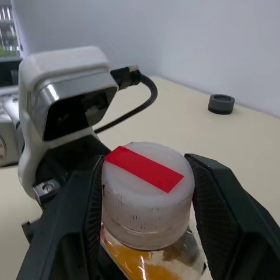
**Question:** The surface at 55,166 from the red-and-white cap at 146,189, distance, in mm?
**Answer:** Roughly 79 mm.

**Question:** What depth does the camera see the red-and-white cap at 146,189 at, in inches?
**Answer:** Looks like 3.4 in.

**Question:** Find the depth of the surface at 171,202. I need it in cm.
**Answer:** That's 8.3 cm.

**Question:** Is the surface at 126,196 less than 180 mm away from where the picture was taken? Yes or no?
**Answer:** Yes

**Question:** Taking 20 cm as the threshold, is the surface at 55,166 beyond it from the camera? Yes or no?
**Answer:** No

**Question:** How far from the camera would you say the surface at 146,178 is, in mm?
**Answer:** Somewhere near 90 mm.

